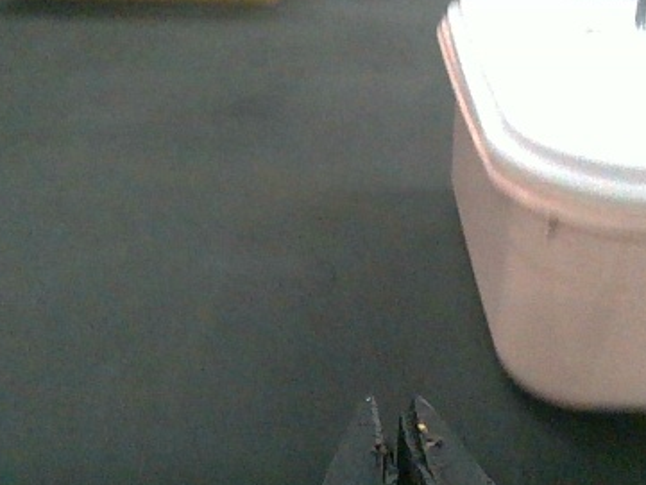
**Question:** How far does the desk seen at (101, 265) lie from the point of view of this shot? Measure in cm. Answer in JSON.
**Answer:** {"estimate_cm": 52.7}

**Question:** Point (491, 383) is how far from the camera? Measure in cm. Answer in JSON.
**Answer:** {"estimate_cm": 41.7}

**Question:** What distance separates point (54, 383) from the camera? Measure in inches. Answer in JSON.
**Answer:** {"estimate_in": 16.6}

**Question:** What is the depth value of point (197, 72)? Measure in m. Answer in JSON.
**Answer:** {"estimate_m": 0.915}

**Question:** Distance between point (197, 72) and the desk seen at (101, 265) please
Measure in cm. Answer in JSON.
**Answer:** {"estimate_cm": 45.2}

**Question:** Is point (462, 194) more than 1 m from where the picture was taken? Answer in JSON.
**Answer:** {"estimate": false}

